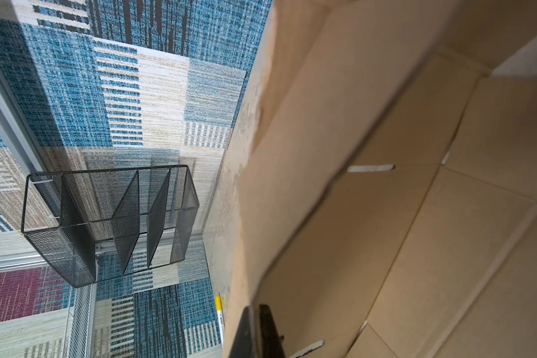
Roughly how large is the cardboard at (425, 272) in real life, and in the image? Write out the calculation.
Real size ~ 13.9 cm
Edges: (381, 336), (489, 184)
Size in pixels = sqrt((489 - 381)**2 + (336 - 184)**2) = 186 px
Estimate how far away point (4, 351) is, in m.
0.57
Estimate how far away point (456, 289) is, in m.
0.14
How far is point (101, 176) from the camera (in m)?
0.53
